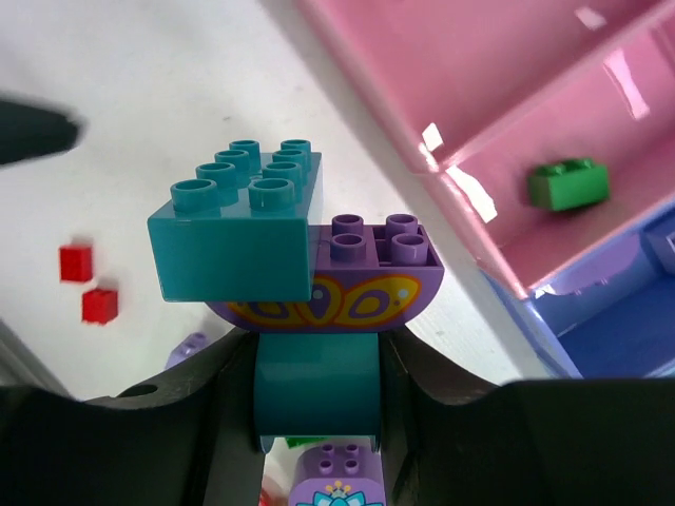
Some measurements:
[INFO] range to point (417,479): 6.7 centimetres
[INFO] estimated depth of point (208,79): 25.8 centimetres
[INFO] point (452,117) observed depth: 25.3 centimetres
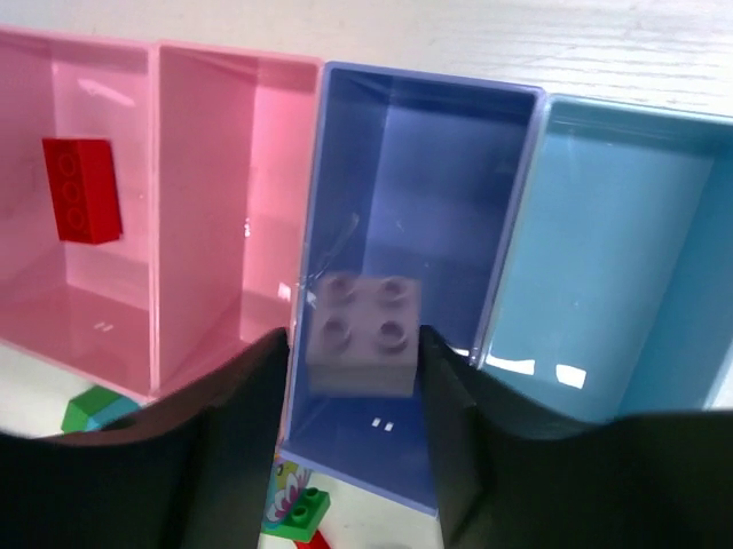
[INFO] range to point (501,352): 23.4 centimetres
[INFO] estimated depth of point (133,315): 30.2 centimetres
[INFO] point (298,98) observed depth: 23.4 centimetres
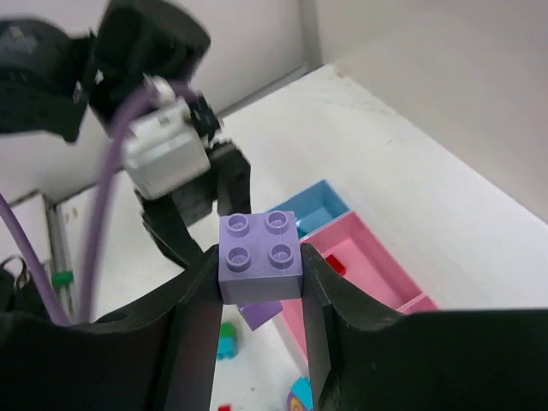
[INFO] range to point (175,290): 9.3 centimetres
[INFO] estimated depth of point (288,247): 12.9 centimetres
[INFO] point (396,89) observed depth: 64.9 centimetres
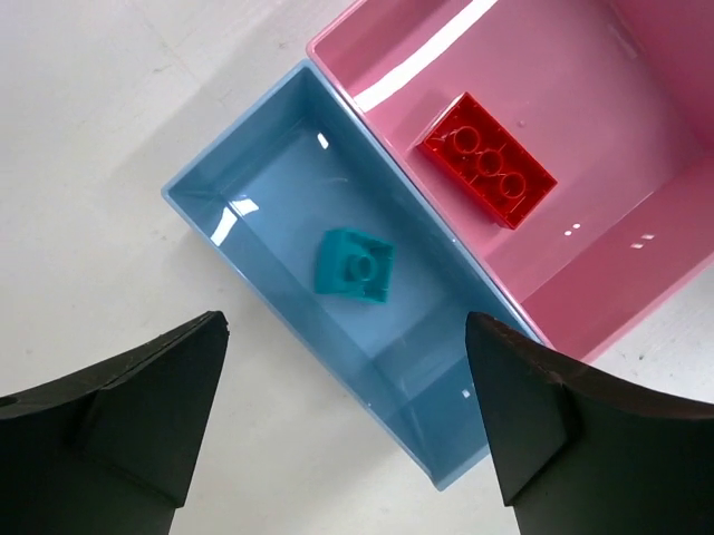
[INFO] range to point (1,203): 22.8 centimetres
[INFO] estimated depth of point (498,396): 11.5 centimetres
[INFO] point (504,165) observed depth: 21.5 centimetres
